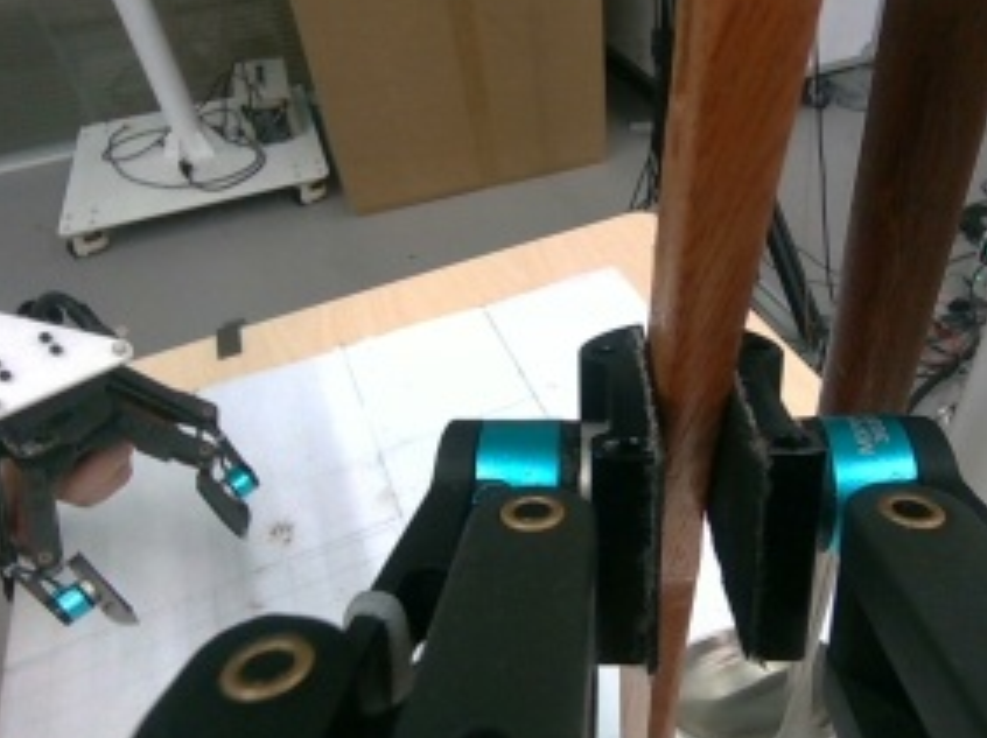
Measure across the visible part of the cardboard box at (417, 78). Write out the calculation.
Physical size ≈ 74.4 cm
Opposite edges: (313, 78), (603, 78)
Size in the image = 603 - 313 = 290 px
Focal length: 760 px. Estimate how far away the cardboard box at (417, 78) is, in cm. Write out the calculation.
Depth = focal length · physical size / size in the image = 760 · 74.4 / 290 = 195.0 cm
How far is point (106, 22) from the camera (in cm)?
218.8
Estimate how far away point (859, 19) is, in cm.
240.7
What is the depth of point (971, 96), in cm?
10.5
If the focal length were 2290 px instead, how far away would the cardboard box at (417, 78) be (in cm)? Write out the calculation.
Depth = focal length · physical size / size in the image = 2290 · 74.4 / 290 = 587.5 cm
